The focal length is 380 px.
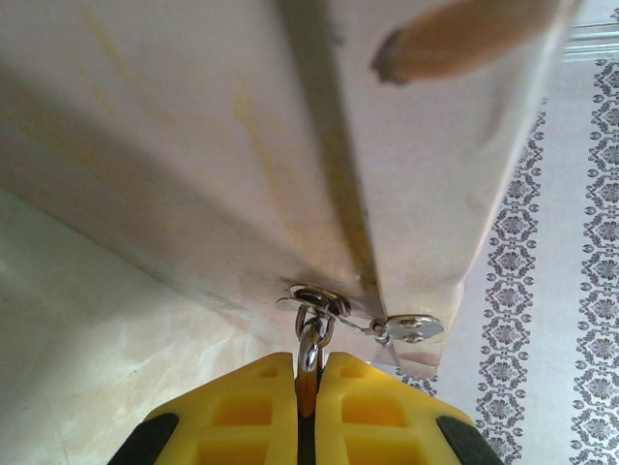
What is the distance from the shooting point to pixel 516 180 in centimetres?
62.9

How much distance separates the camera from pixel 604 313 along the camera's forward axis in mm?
573

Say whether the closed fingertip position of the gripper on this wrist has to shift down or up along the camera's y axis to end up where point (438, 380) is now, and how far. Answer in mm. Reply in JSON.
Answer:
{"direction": "down", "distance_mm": 209}

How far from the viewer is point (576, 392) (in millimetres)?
575

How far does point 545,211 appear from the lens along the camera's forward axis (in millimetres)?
611

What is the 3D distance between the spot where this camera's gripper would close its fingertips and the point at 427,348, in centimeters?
4.0

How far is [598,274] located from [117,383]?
0.696 m

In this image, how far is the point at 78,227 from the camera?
8.7 cm

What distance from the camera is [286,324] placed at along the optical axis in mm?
142

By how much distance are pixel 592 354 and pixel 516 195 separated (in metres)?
0.267

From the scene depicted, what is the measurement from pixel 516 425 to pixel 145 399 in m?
0.665

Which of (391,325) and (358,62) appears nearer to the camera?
(358,62)

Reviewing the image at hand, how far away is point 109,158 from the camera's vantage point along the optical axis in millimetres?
62

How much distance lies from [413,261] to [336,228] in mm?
15

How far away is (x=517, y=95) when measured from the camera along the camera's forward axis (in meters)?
0.038

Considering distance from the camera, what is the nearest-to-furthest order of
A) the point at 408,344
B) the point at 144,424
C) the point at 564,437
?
the point at 144,424 → the point at 408,344 → the point at 564,437

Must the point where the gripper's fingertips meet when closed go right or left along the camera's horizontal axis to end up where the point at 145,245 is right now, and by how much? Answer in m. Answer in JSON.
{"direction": "left", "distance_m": 0.039}

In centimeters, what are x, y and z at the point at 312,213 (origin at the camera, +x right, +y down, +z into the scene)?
(0.2, -0.4, 6.2)

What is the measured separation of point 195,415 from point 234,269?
39 millimetres

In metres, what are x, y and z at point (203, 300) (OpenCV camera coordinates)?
(-0.035, 0.023, 0.134)

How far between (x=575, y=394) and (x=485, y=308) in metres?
0.177

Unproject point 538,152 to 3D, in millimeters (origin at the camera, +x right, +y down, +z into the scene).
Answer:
(388, -137, 622)

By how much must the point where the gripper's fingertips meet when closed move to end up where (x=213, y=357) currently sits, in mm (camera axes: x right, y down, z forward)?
(-37, 14, 57)

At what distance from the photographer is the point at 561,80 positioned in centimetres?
62.0

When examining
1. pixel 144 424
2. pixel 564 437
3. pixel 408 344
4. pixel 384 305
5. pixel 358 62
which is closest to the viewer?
pixel 358 62

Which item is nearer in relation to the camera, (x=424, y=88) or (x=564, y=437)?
(x=424, y=88)
